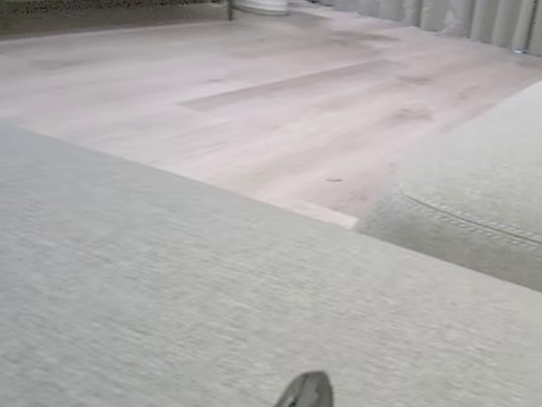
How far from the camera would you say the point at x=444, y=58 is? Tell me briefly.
I'd estimate 283 cm.
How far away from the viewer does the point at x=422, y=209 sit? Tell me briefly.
Somewhere near 44 cm.
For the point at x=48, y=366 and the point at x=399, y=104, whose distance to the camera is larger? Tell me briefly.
The point at x=399, y=104.
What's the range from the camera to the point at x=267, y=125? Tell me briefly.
Its depth is about 172 cm.
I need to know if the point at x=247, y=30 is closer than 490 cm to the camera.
Yep.
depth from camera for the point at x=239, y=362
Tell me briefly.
18 cm from the camera.
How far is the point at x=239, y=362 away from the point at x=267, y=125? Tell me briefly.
Best guess: 155 cm.
